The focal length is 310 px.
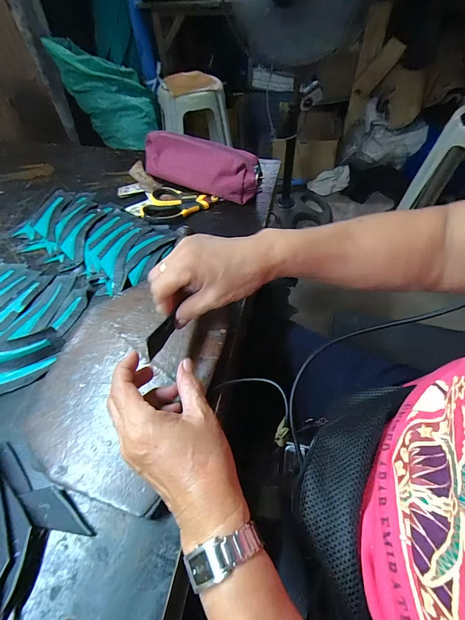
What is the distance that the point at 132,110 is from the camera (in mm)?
1634

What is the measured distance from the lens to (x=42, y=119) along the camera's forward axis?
157.8 centimetres

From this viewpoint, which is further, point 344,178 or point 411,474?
point 344,178

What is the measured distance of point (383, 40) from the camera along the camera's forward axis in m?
1.30

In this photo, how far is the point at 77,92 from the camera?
5.032 feet

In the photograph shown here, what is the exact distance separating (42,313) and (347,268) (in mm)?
375

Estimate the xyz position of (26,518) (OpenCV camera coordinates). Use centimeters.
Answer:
(-17.3, 17.5, 26.2)

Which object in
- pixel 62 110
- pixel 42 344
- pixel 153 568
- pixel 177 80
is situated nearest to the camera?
pixel 153 568

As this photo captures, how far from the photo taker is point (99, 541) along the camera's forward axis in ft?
0.85

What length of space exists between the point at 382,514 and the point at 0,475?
0.33 meters

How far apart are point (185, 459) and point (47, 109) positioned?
6.776ft

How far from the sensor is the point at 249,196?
1.691 ft

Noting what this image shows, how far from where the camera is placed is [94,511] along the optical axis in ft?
0.90

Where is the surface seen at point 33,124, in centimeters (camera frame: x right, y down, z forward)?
(-95.5, -88.8, 149.4)

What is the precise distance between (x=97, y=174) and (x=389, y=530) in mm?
683

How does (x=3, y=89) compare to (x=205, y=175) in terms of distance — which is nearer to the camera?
(x=205, y=175)

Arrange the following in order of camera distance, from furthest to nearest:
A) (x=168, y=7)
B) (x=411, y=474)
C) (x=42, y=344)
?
(x=168, y=7), (x=42, y=344), (x=411, y=474)

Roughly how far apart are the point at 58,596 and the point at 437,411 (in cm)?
32.0

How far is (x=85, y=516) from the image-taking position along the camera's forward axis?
0.891 feet

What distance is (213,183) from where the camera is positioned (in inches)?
20.12

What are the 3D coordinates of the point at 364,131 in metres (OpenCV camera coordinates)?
(0.661, -0.890, 1.556)

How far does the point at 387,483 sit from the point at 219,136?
5.377 feet
